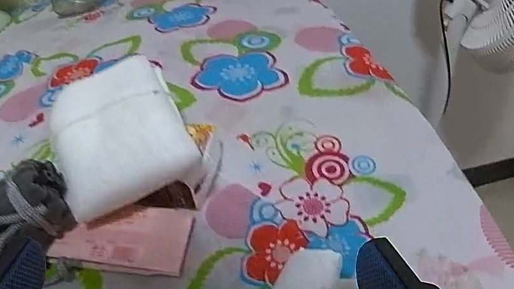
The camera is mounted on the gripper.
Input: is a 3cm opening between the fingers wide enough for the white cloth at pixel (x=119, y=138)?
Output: No
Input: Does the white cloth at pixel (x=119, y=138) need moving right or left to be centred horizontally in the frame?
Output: Right
